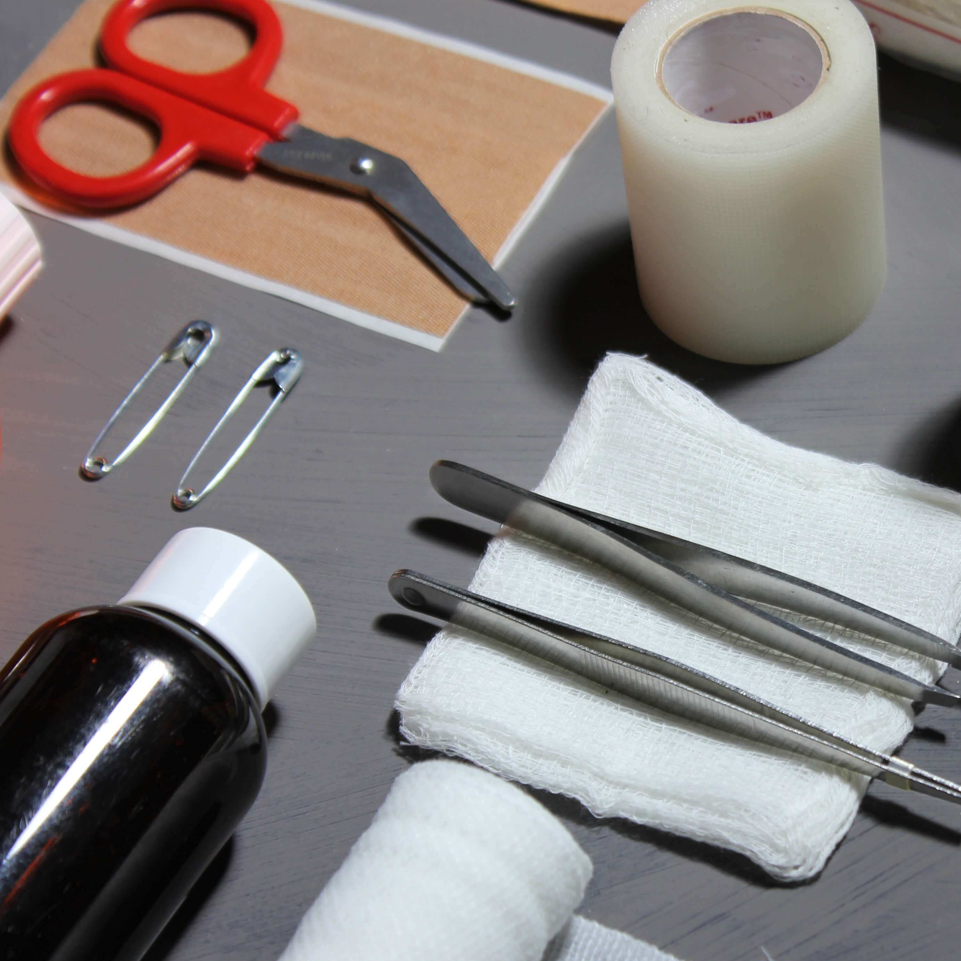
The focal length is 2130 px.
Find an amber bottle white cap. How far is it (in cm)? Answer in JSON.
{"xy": [232, 600], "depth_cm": 39.2}
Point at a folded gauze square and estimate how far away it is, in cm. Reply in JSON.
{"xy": [745, 519], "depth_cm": 43.3}
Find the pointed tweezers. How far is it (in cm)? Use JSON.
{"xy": [662, 685], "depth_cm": 40.6}
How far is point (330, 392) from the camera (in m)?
0.46
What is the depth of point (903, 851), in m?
0.40
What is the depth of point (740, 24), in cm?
43.0
